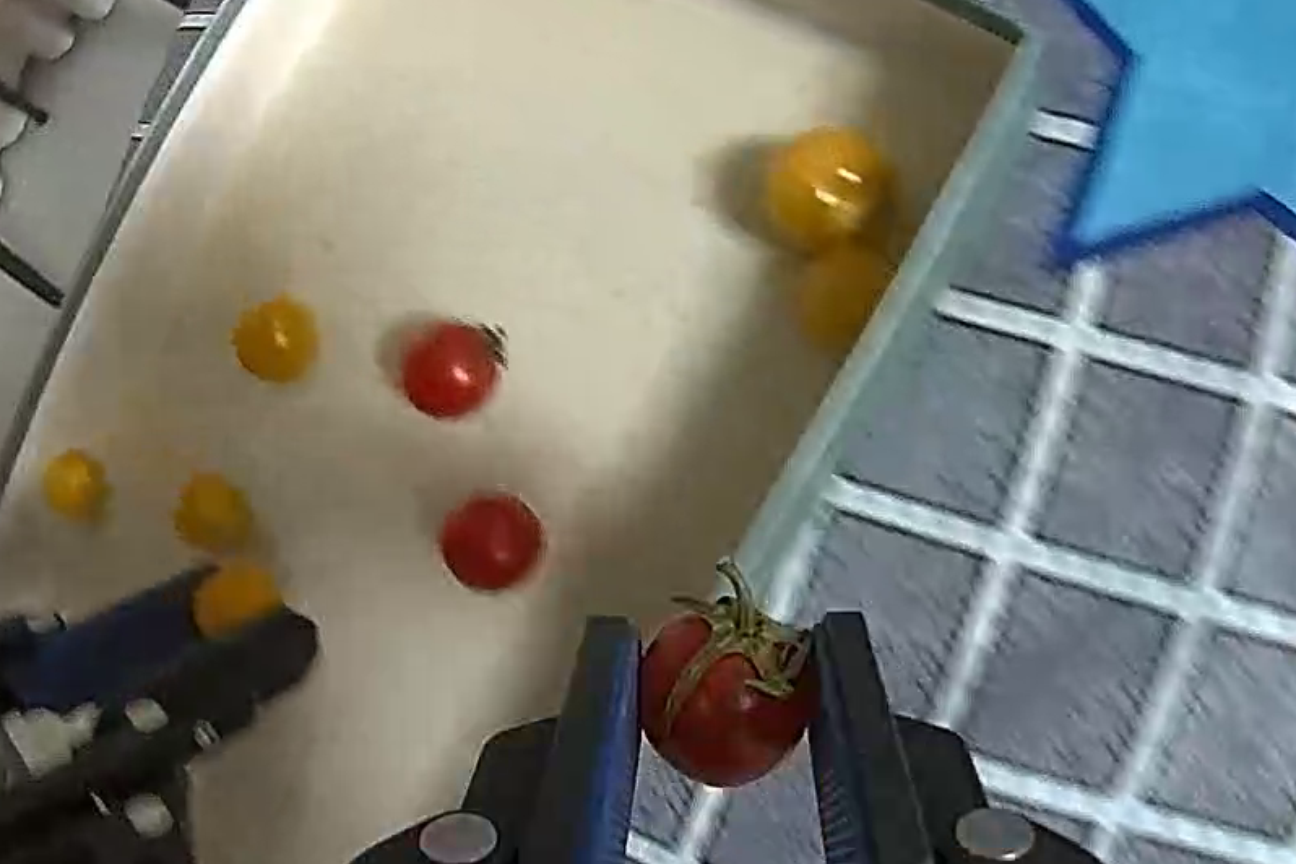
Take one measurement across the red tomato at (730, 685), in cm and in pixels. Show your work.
True size ≈ 2.1 cm
Edge pixels: (659, 756), (789, 627)
Apparent size = sqrt((789 - 659)^2 + (756 - 627)^2) = 183 px
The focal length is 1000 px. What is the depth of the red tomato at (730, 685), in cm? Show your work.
Depth = focal length * true size / apparent size = 1000 * 2.1 / 183 = 11.5 cm
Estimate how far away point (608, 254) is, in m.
0.225
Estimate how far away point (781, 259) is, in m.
0.211
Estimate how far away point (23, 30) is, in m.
1.199
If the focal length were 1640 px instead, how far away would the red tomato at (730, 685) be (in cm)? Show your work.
Depth = focal length * true size / apparent size = 1640 * 2.1 / 183 = 18.8 cm
